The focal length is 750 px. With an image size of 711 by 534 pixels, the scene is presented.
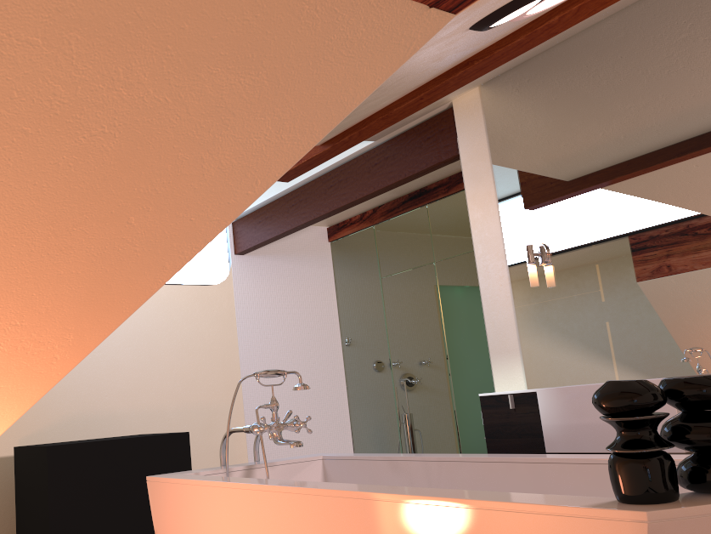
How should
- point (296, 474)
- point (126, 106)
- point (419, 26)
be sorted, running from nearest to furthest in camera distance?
point (126, 106), point (419, 26), point (296, 474)

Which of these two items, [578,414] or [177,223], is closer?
[177,223]

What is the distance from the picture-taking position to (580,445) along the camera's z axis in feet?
10.1

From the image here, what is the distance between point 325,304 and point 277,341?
2.12ft

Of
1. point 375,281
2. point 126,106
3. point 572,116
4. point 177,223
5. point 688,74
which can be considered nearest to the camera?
point 126,106

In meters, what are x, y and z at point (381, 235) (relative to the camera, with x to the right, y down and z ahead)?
(0.23, -0.27, 6.50)

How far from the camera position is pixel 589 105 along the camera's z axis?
12.0 ft

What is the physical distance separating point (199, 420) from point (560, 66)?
380cm

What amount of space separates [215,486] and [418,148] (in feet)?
9.20

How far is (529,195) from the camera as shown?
3.89 meters

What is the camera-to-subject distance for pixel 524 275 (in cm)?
388

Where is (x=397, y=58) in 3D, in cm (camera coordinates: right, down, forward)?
(8, -40, 146)

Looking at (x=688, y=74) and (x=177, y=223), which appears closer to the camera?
(x=177, y=223)

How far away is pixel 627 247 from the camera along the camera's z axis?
3427 millimetres

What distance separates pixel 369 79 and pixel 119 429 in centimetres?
471

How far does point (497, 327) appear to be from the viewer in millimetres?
4034

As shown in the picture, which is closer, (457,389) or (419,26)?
(419,26)

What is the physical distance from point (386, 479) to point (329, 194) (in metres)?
2.90

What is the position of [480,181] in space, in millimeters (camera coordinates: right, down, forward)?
(685, -468, 4185)

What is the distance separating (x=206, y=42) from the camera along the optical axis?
4.14ft

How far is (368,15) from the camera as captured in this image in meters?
1.36

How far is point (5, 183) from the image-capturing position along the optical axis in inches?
51.5

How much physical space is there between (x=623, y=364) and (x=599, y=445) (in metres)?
0.55
